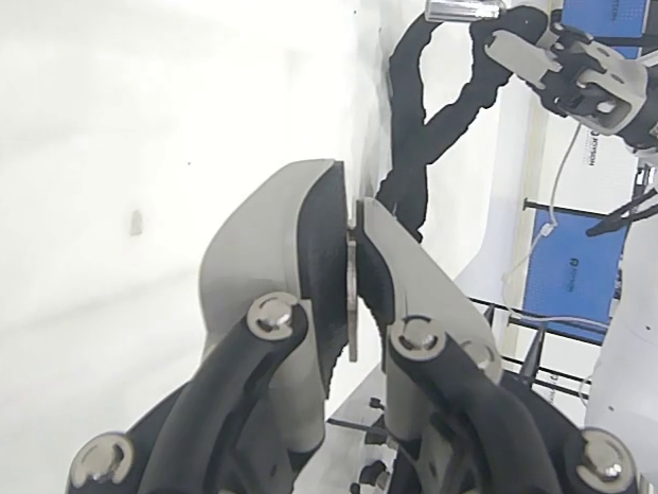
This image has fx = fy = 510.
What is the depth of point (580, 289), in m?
3.566
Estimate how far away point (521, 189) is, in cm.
373.9
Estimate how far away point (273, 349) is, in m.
0.087
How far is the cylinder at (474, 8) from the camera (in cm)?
37.4
